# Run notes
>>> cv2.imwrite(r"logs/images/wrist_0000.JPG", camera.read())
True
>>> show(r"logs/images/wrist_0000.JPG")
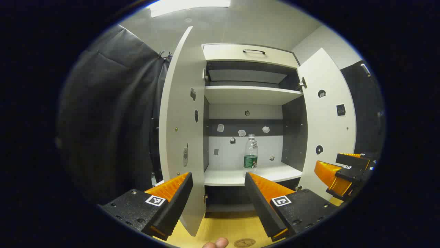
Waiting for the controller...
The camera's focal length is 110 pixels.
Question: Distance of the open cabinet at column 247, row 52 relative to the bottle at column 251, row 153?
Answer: Roughly 0.554 m.

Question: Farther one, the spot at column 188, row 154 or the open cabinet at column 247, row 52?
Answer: The open cabinet at column 247, row 52, it's more distant.

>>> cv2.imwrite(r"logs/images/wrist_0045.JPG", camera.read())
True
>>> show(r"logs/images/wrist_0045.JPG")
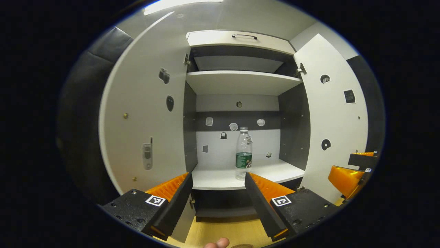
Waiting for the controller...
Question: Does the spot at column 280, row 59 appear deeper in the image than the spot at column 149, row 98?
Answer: yes

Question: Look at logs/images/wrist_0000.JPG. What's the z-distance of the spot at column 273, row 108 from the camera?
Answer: That's 0.660 m.

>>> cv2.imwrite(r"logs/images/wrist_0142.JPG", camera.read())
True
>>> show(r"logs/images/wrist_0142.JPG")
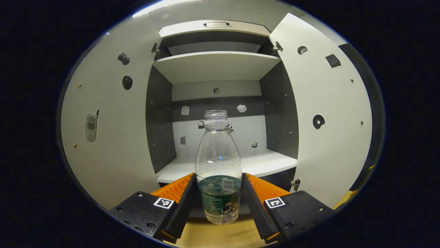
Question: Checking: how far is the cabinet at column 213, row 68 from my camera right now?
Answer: Looks like 0.414 m.

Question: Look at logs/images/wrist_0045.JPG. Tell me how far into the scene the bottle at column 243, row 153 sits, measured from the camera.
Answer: Around 0.363 m.

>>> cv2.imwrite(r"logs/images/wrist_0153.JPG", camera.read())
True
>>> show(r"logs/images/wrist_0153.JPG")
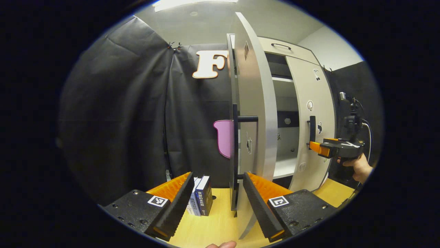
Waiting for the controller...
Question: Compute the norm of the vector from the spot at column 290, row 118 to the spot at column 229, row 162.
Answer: About 0.528 m, straight-line.

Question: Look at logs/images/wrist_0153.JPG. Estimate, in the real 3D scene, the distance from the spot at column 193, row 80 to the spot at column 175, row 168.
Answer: Around 0.689 m.

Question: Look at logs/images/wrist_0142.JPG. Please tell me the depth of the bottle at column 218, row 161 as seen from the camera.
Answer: I'd estimate 0.114 m.

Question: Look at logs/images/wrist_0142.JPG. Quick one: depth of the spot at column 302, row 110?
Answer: Its depth is about 0.268 m.

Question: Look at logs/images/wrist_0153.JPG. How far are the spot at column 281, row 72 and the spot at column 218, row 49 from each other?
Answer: I get 0.510 m.

